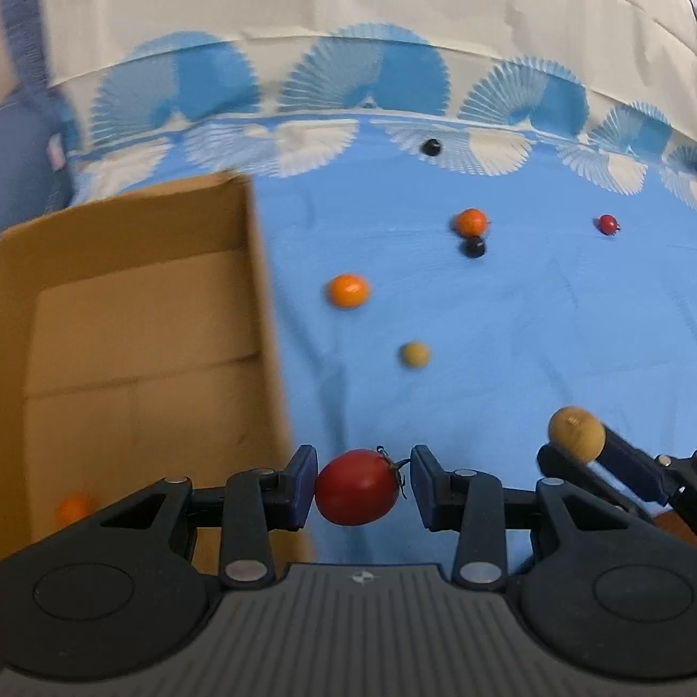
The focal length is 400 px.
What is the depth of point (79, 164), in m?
0.453
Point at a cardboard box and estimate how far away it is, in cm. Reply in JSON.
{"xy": [116, 364], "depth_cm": 32.8}
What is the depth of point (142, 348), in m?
0.339
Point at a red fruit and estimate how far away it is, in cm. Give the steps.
Pixel: (357, 487)
Opposite edges: (317, 508), (394, 469)
Size in the image = √((394 − 317)² + (508 − 469)²) = 86 px
Actual size ≈ 3.1 cm
Distance = focal length × actual size / size in the image = 400 × 3.1 / 86 = 14.4 cm
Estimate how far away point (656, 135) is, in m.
0.616
